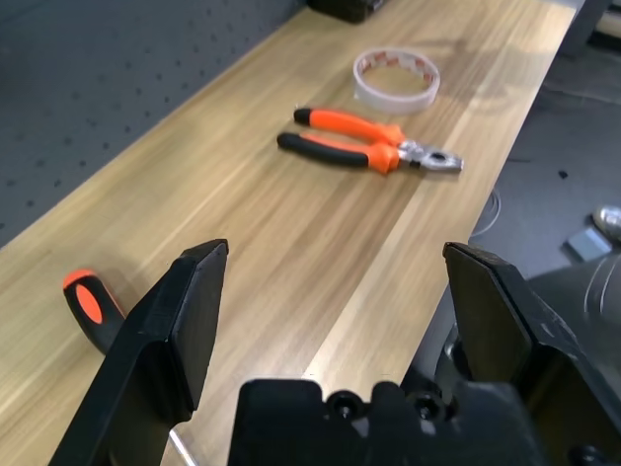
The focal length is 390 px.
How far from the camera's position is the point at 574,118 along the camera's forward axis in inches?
49.07

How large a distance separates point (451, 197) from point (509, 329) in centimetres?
24.3

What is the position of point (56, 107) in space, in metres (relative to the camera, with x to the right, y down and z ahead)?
(-0.175, -0.087, 0.266)

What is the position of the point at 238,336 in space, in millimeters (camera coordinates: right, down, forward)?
(-46, 65, 246)

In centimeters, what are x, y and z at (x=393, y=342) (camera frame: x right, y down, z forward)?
(5.2, 6.8, 24.5)

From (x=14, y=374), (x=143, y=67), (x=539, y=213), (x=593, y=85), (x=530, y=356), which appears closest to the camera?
(x=530, y=356)

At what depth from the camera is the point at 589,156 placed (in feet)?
3.80

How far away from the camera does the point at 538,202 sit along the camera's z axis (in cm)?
106.7

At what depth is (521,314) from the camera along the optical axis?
82 mm

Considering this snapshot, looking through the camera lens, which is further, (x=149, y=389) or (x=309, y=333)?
(x=309, y=333)

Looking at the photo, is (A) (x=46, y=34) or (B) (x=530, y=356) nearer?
(B) (x=530, y=356)

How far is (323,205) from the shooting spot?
30.4 cm

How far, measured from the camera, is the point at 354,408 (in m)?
0.06

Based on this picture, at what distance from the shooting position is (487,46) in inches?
17.15

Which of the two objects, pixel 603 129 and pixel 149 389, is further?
pixel 603 129

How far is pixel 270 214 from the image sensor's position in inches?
11.74

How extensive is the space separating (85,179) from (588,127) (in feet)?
4.69

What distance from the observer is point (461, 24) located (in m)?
0.46

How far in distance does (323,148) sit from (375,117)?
0.08 meters

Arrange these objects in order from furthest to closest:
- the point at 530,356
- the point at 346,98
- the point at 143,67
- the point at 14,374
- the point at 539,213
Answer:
the point at 539,213 → the point at 346,98 → the point at 143,67 → the point at 14,374 → the point at 530,356

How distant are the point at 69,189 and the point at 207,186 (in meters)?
0.11

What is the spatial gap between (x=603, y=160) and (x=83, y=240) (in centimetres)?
137.0

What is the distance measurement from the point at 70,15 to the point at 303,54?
229 mm
